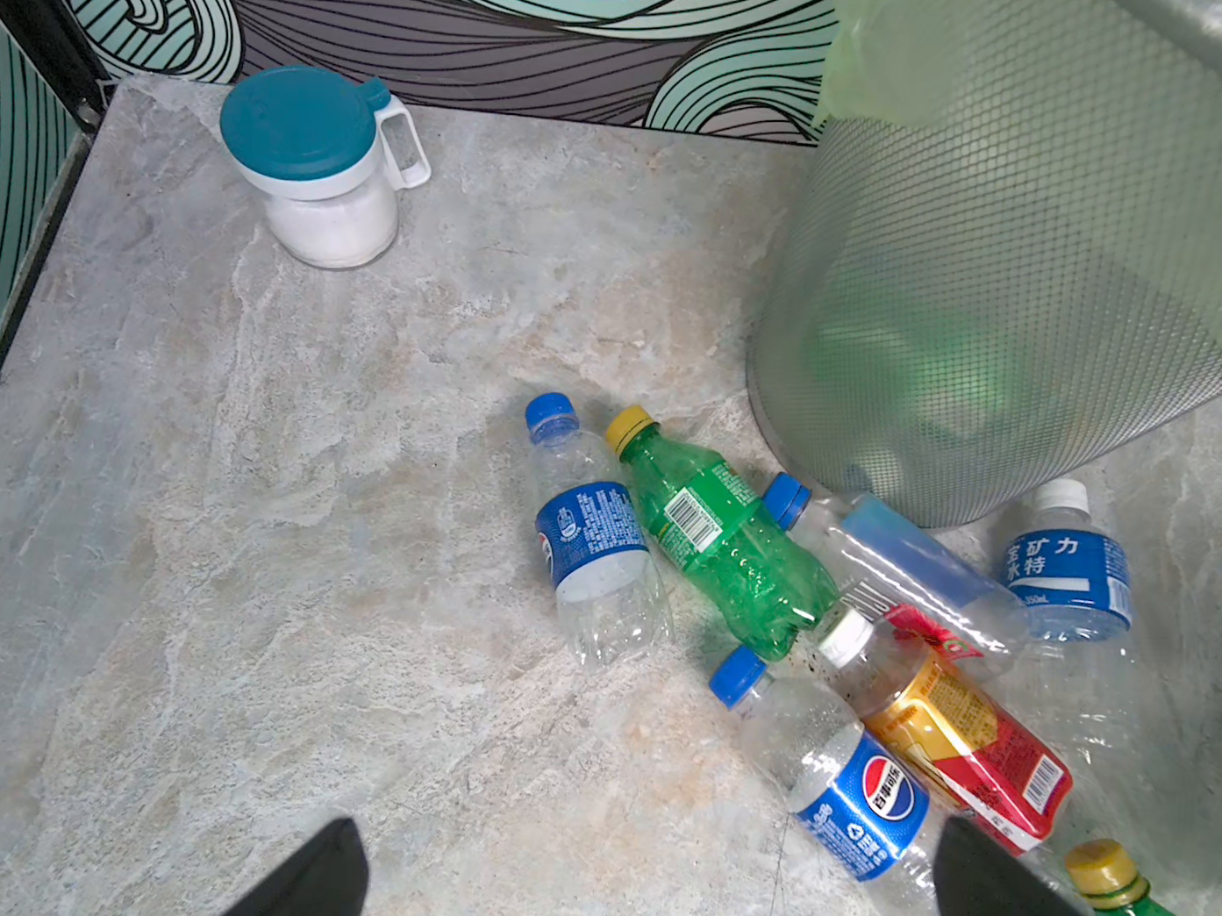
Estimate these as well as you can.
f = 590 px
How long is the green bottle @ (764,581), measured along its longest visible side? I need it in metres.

My estimate is 0.156 metres.

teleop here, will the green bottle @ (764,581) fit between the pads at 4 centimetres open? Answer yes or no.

no

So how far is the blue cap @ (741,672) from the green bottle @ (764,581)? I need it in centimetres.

4.6 centimetres

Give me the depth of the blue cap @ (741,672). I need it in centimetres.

Close to 31.2 centimetres.

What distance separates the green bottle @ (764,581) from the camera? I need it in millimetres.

318 millimetres from the camera.

